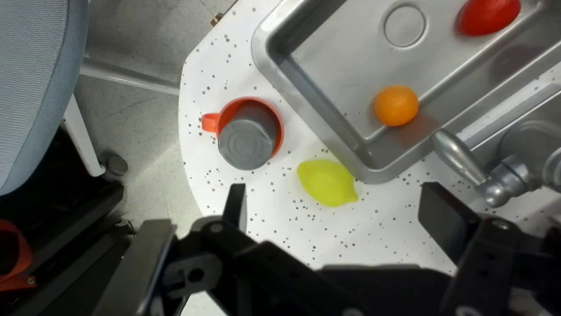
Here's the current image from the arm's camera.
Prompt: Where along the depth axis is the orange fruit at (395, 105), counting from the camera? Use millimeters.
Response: 309 mm

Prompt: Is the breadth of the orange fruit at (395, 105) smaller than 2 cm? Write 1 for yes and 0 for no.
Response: 0

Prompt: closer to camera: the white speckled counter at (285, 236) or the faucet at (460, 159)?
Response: the faucet

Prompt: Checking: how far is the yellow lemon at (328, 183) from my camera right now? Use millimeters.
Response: 311 mm

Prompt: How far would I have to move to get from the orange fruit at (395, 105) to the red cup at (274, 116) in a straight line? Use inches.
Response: 4.8 in

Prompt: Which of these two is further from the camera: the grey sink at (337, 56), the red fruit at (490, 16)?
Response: the grey sink

